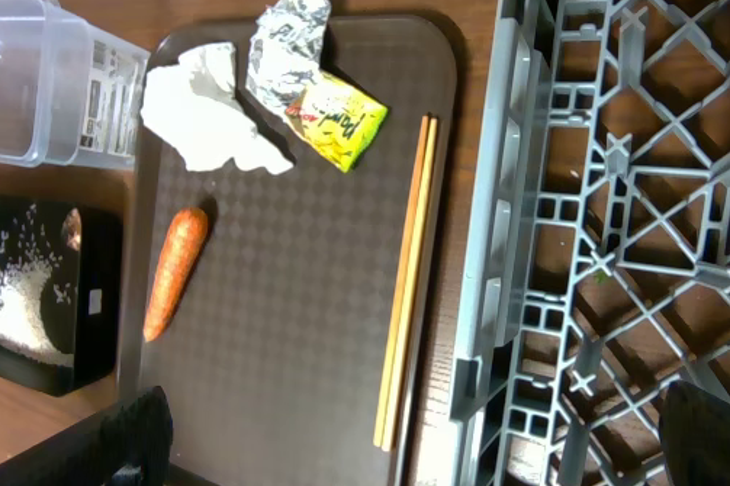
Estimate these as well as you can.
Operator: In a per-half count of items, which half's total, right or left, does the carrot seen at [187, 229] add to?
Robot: Left.
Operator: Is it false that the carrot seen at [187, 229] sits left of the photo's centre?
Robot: No.
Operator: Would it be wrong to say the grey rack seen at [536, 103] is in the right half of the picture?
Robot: No.
